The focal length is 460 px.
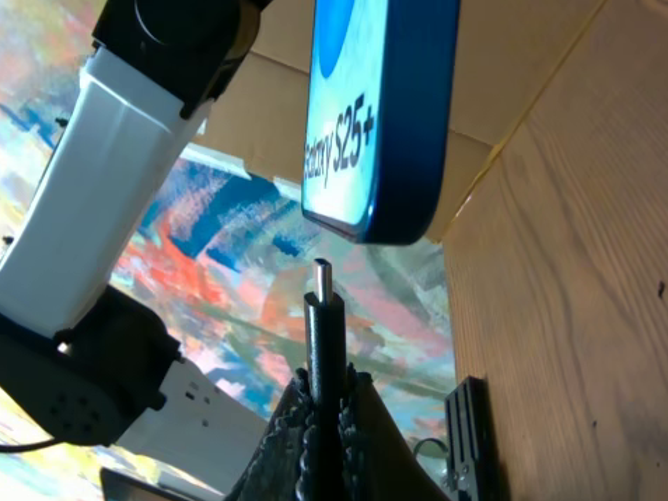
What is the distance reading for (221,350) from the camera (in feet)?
3.971

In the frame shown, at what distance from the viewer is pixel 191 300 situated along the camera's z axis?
3.616ft

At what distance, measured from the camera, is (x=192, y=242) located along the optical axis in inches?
39.02

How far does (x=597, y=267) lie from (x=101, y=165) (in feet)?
1.406

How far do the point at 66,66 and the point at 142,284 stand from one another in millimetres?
523

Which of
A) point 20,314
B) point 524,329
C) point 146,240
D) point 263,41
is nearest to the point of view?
point 20,314

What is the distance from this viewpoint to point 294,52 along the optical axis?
696 millimetres

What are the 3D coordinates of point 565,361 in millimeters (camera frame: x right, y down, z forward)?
(217, 105, 436)

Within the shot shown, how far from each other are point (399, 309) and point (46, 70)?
82.7 centimetres

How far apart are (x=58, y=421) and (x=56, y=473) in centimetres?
217.3

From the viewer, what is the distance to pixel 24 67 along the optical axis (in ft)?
2.489

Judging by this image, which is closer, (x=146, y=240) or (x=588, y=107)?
(x=588, y=107)

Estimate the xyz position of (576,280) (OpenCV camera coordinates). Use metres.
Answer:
(0.241, 0.030, 0.461)

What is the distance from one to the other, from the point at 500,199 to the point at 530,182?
70 mm

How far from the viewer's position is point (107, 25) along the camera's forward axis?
0.709 ft

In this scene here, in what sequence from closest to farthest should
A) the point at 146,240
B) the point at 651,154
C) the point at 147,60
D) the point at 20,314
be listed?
the point at 147,60 → the point at 20,314 → the point at 651,154 → the point at 146,240

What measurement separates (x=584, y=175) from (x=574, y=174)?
0.021 metres

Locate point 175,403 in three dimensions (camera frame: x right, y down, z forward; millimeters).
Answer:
(-115, 111, 324)

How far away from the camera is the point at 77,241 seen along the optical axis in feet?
0.845

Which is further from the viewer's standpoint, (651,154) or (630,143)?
(630,143)

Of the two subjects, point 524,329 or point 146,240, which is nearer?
point 524,329

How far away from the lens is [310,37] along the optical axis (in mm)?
679

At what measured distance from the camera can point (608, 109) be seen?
1.660 ft
